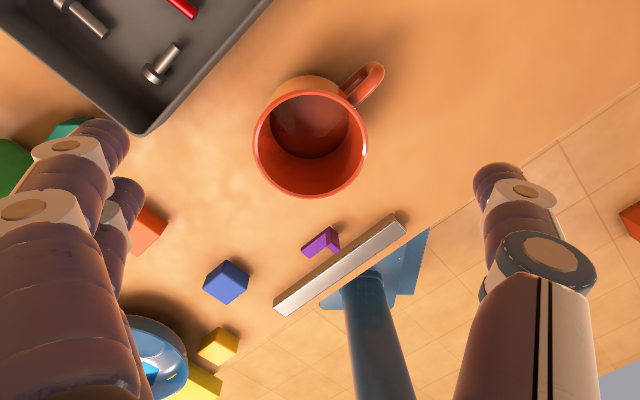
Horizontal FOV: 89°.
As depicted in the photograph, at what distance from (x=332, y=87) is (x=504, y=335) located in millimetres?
235

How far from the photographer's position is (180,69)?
29.5 cm

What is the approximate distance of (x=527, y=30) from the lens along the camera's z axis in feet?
0.968

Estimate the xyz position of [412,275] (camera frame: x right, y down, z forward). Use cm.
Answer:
(39.1, 31.9, 138.5)

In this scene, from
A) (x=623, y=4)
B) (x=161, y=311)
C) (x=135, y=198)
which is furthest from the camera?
(x=161, y=311)

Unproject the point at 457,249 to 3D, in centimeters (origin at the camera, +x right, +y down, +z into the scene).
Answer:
(66.6, 24.0, 158.7)

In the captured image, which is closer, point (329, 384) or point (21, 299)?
point (21, 299)

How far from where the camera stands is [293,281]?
16.87 inches

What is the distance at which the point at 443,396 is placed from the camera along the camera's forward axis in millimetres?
2185

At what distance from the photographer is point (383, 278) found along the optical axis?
1297mm

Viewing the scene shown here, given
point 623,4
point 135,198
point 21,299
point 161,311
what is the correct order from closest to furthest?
point 21,299, point 135,198, point 623,4, point 161,311

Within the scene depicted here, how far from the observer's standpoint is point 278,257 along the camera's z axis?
408mm

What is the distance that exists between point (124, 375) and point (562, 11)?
39.2cm

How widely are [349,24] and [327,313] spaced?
1.664 m

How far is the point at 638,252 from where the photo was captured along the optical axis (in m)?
1.640

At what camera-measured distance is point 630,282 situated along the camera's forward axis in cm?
173.9

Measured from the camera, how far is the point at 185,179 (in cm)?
35.3

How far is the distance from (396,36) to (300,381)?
2.178 m

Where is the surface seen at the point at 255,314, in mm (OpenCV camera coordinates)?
(-90, 159, 455)

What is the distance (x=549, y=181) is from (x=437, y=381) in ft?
4.713

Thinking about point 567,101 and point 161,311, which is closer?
point 567,101

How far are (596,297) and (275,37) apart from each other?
7.391 feet

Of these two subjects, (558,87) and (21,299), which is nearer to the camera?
(21,299)
